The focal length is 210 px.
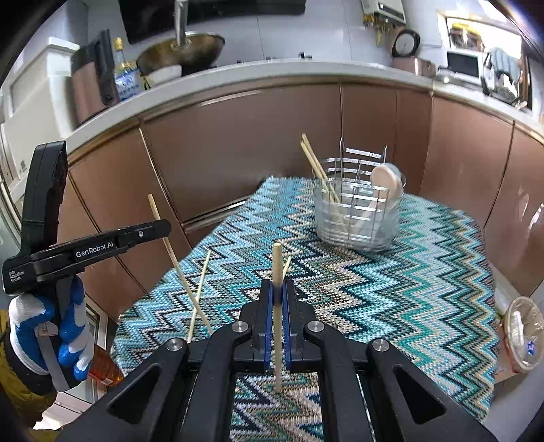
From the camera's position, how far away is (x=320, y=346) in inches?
2.54

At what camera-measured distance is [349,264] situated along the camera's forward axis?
32.5 cm

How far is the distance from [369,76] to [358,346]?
2.447 feet

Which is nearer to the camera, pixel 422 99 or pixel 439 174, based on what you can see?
pixel 422 99

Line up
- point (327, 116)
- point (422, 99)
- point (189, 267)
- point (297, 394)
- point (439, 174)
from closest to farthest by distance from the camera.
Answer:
1. point (297, 394)
2. point (189, 267)
3. point (327, 116)
4. point (422, 99)
5. point (439, 174)

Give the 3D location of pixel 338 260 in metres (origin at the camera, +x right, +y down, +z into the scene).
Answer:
(0.102, 0.048, 0.335)

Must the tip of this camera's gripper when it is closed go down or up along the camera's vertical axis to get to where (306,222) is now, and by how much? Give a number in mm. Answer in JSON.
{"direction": "up", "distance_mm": 54}

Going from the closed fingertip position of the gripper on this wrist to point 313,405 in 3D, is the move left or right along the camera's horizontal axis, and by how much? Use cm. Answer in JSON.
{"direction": "right", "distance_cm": 4.0}

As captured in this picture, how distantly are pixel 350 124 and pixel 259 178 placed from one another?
0.350 m

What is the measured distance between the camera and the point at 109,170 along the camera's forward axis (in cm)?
38.5

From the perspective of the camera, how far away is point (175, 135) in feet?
1.389

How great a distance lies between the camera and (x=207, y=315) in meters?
0.287

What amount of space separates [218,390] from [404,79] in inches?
37.21

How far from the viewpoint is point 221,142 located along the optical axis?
1.589ft

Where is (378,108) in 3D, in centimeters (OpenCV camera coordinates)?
(35.9, -43.6, 58.7)

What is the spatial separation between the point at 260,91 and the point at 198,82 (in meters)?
0.157

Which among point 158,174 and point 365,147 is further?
point 365,147

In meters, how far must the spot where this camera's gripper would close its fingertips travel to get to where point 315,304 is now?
0.173

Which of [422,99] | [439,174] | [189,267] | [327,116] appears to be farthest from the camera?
[439,174]

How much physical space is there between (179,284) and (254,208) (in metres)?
0.244

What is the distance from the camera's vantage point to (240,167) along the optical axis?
54.6cm

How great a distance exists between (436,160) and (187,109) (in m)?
1.078

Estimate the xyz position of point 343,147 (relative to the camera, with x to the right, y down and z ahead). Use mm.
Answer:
(220, -279, 633)

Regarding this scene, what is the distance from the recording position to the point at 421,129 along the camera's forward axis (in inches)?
28.27

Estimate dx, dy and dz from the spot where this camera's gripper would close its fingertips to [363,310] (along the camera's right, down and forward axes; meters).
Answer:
(0.118, 0.073, 0.129)

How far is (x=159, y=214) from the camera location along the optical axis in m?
0.515
